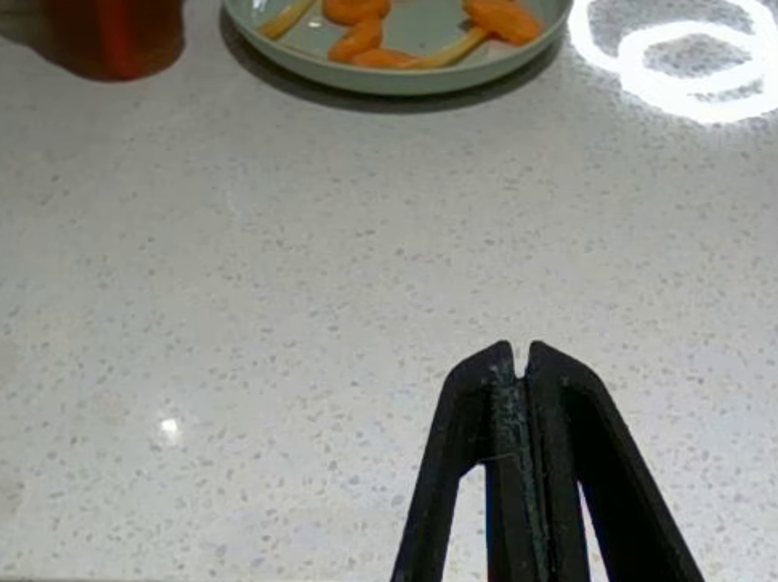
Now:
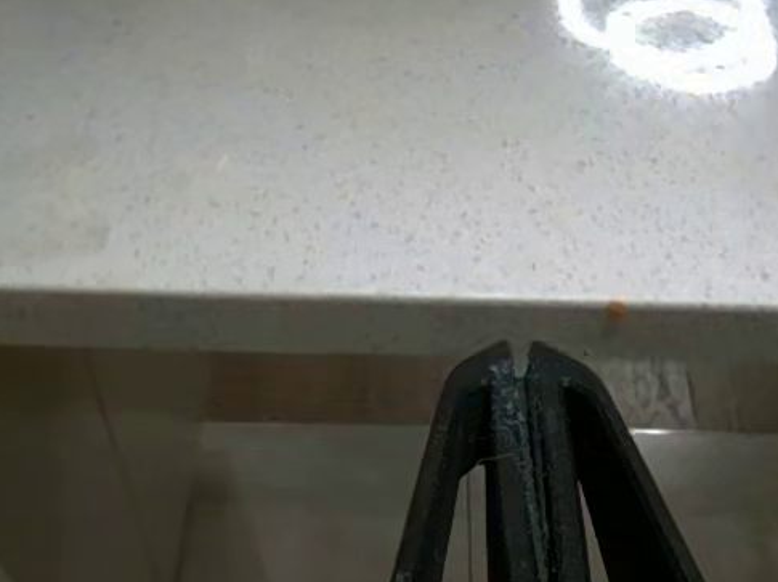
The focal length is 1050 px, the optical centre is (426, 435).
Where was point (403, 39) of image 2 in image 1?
[396, 202]
